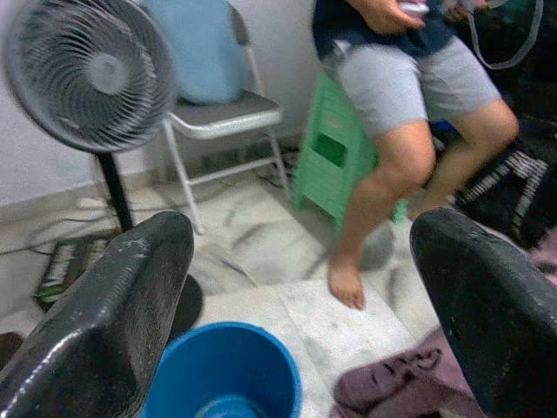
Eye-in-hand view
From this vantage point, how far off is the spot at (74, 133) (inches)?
approximately 22.4 inches
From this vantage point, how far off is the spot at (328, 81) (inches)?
approximately 42.5 inches
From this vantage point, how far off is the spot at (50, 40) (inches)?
approximately 20.6 inches
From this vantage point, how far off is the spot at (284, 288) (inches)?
approximately 42.4 inches
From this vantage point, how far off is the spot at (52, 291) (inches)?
approximately 34.3 inches
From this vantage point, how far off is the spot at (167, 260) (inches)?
approximately 3.2 inches
